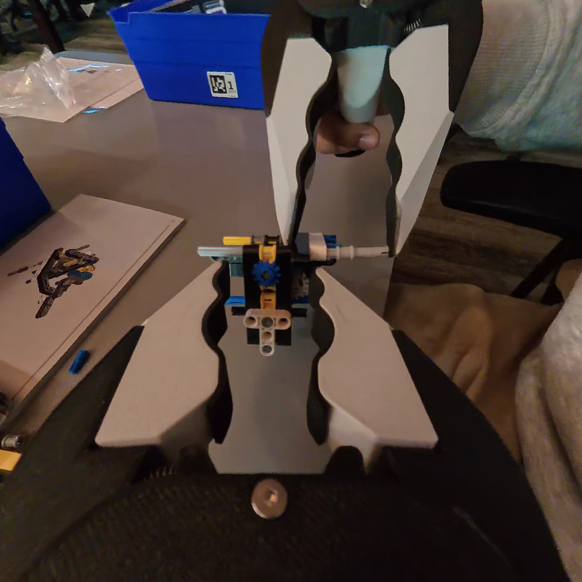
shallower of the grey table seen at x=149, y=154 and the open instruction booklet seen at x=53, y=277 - The open instruction booklet
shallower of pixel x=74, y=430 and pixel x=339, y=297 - Pixel x=74, y=430
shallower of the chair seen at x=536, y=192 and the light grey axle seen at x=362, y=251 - The light grey axle
